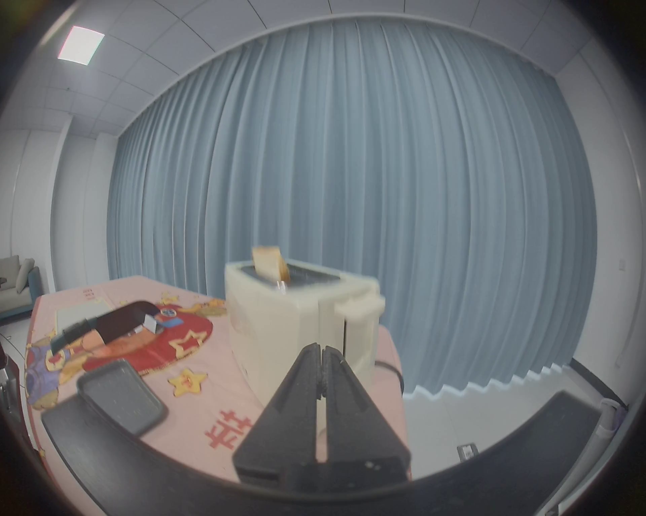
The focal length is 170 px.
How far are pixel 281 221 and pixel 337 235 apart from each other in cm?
32.8

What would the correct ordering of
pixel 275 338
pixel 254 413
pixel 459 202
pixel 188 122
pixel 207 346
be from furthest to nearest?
pixel 188 122, pixel 459 202, pixel 207 346, pixel 254 413, pixel 275 338

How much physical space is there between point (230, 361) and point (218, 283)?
1009 millimetres

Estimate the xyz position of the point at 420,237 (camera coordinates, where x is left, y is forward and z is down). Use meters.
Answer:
(-0.502, 0.825, -0.103)

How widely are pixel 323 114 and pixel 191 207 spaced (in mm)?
1123

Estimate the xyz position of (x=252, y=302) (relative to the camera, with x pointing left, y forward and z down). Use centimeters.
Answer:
(7.0, 16.4, 4.5)

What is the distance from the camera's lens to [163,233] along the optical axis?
1219 mm

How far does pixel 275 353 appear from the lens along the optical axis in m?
0.138

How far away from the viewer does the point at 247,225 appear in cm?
104.6

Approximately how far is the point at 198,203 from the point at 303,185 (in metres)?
0.815

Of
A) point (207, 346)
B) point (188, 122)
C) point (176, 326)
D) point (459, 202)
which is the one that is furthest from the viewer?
point (188, 122)

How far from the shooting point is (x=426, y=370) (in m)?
0.856

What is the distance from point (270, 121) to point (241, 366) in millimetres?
1259

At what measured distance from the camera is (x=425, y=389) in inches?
34.01

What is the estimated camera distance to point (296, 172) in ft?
3.004

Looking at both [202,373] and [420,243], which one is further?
[420,243]

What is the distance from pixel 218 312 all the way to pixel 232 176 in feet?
3.049

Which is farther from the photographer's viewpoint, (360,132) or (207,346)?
(360,132)

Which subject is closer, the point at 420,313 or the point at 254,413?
the point at 254,413

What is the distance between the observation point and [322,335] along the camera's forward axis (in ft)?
0.419

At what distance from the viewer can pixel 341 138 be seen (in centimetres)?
87.3

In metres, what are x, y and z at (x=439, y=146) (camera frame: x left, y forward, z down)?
(-0.620, 0.725, -0.593)

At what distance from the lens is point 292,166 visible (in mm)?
900
